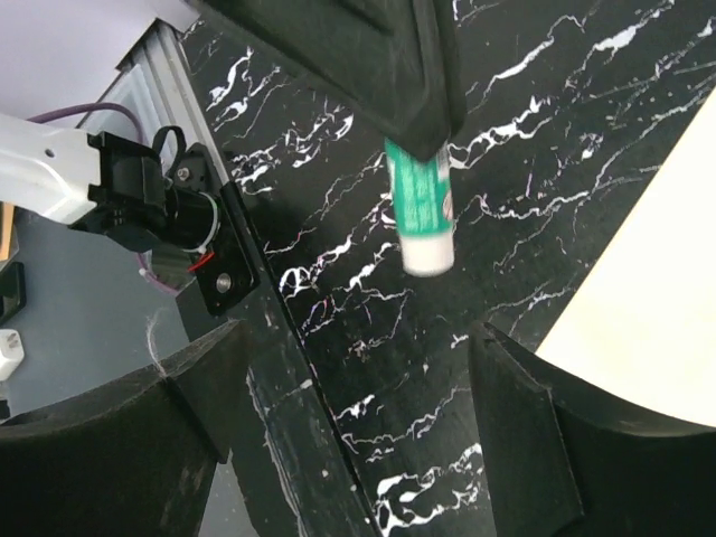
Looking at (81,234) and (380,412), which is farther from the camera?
(81,234)

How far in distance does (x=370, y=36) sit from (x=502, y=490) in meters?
0.116

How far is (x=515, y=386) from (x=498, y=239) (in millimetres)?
280

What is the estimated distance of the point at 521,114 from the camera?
36.6cm

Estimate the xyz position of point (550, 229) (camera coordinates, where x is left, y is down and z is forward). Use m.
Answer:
(-0.139, -0.028, 0.342)

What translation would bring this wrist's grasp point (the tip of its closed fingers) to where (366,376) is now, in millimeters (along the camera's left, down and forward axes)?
(-8, 71, 256)

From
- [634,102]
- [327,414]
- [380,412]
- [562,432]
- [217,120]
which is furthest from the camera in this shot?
[217,120]

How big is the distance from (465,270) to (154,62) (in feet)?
1.703

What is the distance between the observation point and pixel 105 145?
41.4 cm

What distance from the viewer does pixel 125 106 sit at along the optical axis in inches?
26.39

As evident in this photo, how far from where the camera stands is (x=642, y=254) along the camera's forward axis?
12.09 inches

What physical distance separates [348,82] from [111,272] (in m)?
0.583

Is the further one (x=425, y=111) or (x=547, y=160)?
(x=547, y=160)

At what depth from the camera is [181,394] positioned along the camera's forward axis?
9.9 centimetres

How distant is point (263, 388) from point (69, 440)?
0.412 meters

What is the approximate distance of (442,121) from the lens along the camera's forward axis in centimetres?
13.2

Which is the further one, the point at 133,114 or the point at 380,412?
the point at 133,114

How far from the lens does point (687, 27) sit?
1.028 feet

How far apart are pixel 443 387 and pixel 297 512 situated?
0.585ft

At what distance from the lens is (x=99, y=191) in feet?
1.301

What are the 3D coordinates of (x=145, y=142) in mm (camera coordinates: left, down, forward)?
(269, -160, 629)

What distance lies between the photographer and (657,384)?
0.291 meters

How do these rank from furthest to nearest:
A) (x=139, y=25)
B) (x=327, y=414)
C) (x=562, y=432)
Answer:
(x=139, y=25)
(x=327, y=414)
(x=562, y=432)

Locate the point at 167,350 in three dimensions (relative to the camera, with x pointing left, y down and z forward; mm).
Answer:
(210, 91, 544)

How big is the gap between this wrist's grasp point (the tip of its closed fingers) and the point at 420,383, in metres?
0.245

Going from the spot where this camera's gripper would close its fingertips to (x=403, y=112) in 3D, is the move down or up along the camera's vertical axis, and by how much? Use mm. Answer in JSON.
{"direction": "up", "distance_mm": 62}

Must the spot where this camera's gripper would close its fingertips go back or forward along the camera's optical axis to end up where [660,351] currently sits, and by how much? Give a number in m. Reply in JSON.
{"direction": "forward", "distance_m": 0.144}
